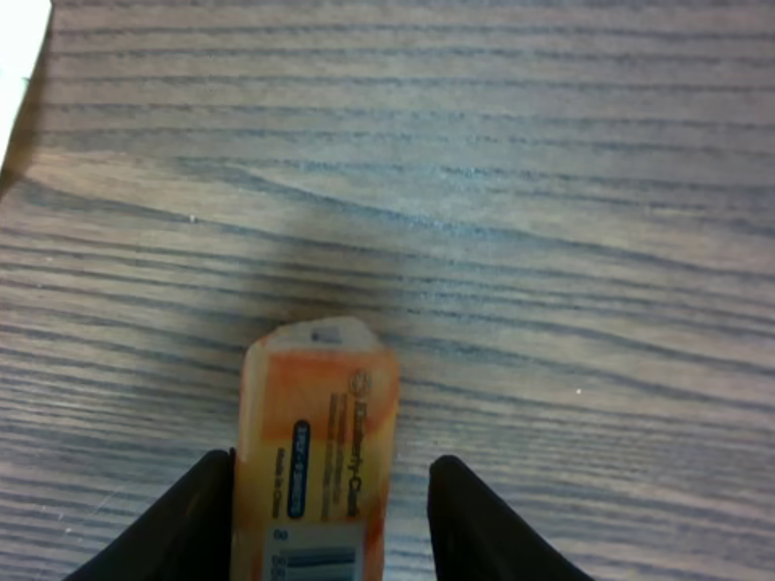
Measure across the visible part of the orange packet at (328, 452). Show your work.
Real span ≈ 2.3 cm
Opposite edges: (238, 445), (391, 457)
Span in the image = √((391 - 238)² + (457 - 445)²) = 153 px
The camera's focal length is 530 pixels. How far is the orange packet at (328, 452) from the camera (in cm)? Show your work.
Distance = focal length · real span / span in the image = 530 · 2.3 / 153 = 8.0 cm
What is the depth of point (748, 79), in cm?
13.3
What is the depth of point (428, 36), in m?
0.13
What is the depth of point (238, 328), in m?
0.13
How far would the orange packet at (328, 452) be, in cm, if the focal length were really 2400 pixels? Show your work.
Distance = focal length · real span / span in the image = 2400 · 2.3 / 153 = 36.1 cm
